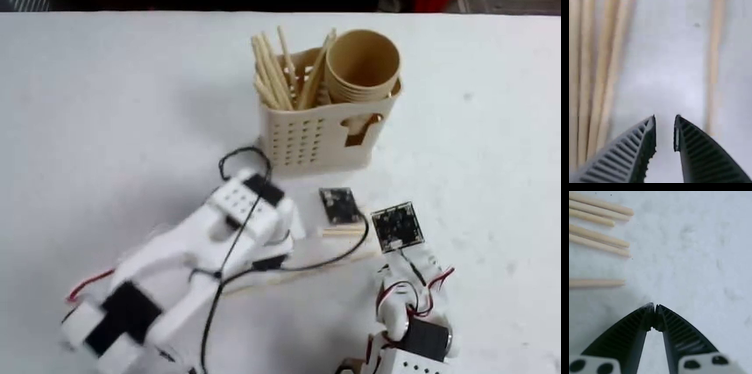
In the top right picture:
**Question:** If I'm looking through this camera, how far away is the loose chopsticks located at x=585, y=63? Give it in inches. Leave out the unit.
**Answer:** 5.4

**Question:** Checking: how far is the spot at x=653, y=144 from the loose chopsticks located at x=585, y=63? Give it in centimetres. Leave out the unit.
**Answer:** 6.1

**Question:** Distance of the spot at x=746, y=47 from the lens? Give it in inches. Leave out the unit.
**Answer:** 5.0

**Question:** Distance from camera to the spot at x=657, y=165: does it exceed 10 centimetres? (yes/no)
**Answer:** yes

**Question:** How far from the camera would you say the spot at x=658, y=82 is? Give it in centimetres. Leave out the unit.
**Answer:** 13.9

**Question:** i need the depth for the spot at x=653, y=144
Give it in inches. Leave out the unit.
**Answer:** 5.0

